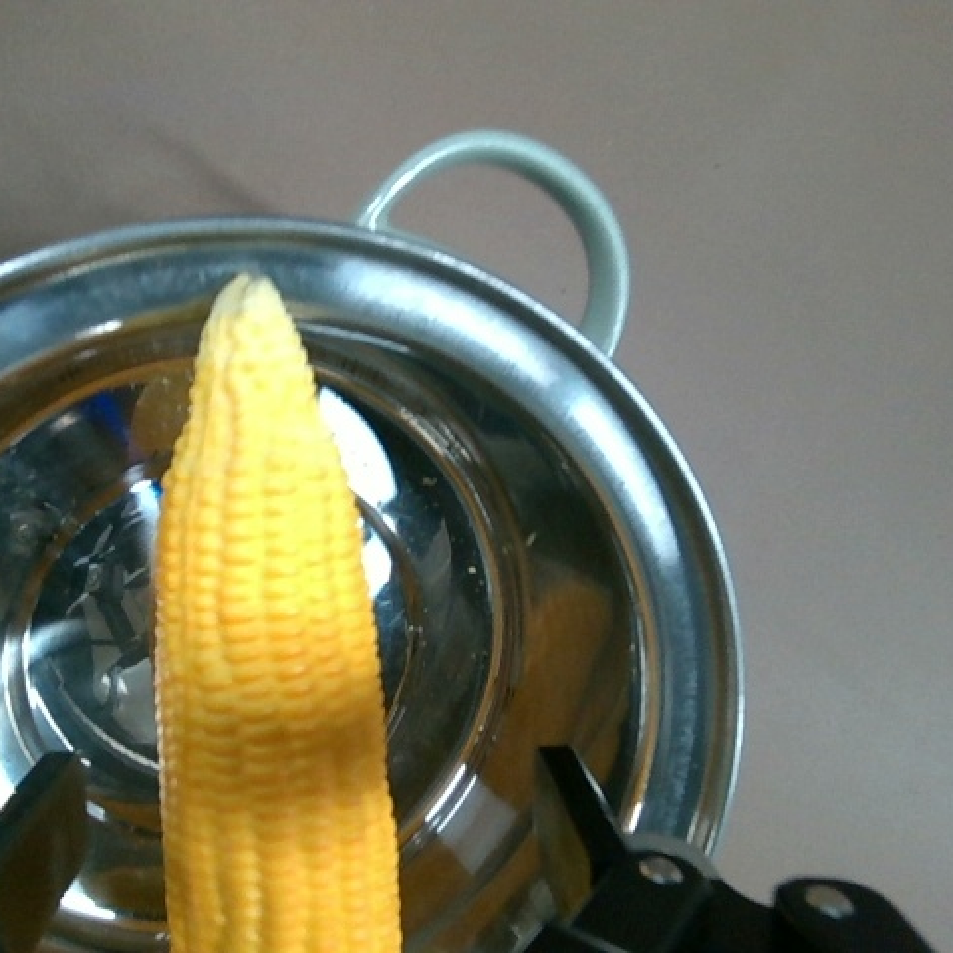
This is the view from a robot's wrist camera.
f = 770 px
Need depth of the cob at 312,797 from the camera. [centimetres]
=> 14.9 centimeters
